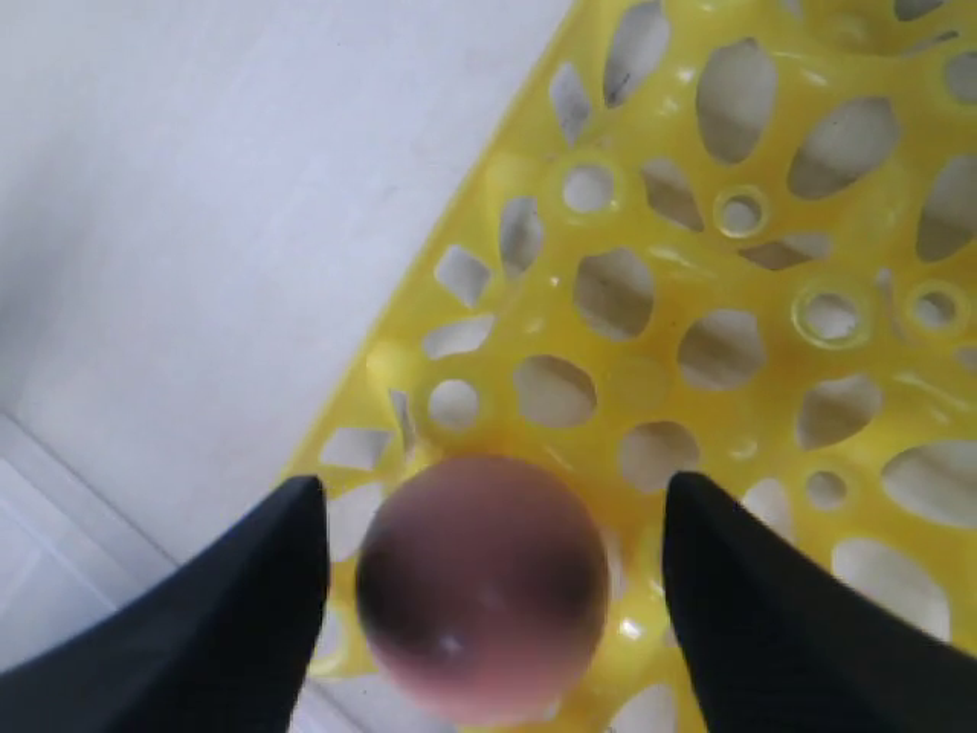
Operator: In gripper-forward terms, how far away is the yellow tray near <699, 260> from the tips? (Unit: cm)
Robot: Around 3.5 cm to go.
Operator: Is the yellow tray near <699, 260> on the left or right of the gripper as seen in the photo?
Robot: Going by the photo, right.
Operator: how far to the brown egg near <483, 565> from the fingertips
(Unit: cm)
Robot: Close to 0.9 cm.
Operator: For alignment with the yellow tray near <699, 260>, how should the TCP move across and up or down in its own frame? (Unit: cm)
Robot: The gripper should go 3.8 cm to the right and 3.5 cm up.
